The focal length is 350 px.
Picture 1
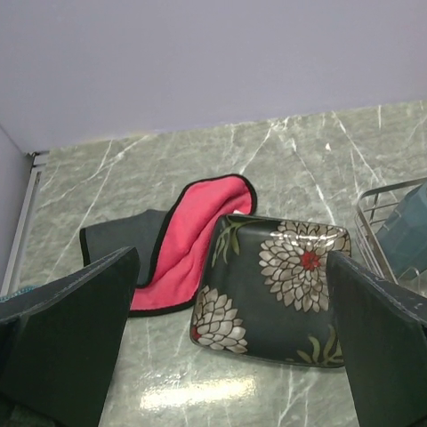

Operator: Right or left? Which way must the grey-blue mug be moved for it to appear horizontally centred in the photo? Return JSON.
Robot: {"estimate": "left"}
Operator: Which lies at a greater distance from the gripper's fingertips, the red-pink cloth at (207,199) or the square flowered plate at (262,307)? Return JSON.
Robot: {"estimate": "red-pink cloth"}
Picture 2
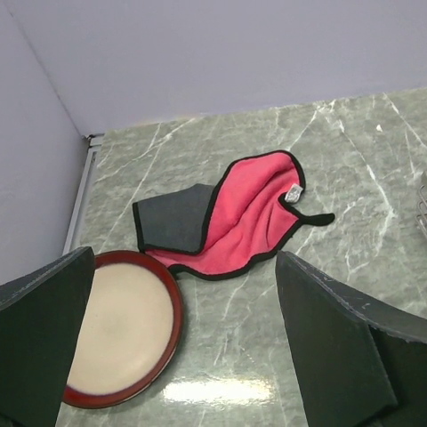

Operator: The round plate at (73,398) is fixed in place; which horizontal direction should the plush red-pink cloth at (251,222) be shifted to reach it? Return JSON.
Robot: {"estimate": "left"}
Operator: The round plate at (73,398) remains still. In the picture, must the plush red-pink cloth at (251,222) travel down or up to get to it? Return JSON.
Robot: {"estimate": "down"}
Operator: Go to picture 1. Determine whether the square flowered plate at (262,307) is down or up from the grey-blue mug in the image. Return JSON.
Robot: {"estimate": "down"}
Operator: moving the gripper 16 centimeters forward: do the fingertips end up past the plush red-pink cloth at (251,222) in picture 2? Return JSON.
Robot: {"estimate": false}
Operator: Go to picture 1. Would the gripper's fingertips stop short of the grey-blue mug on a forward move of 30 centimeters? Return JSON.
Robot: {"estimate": false}
